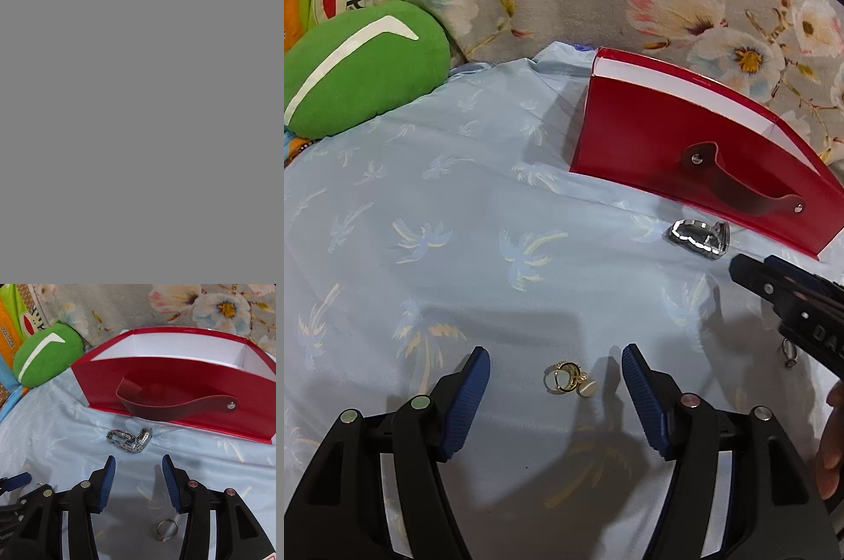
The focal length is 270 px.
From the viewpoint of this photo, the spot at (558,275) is 15 centimeters away.
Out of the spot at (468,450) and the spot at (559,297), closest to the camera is the spot at (468,450).
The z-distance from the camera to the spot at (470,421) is 9 centimeters.
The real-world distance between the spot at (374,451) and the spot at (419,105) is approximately 43 centimeters.
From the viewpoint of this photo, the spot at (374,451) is 6 centimeters away.
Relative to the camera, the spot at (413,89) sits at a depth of 31 centimeters.
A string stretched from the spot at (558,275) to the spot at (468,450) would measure 11 centimeters.
